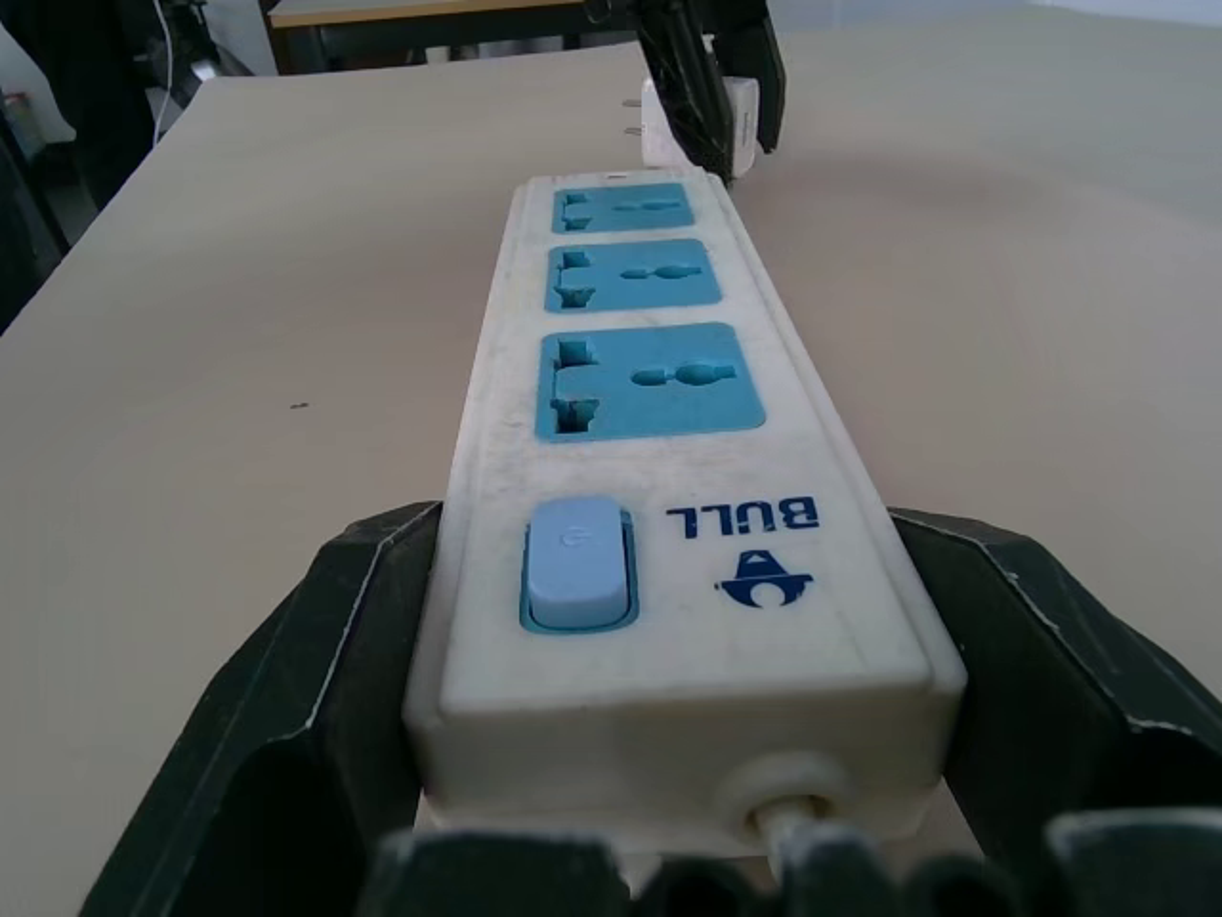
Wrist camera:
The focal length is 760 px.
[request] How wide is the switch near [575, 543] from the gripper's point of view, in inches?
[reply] 0.4in.
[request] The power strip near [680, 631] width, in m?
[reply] 0.058m.
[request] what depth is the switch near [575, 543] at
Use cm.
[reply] 8.2cm.
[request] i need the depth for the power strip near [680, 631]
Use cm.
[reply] 7.5cm.
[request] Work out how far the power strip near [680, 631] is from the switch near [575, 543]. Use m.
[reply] 0.015m.
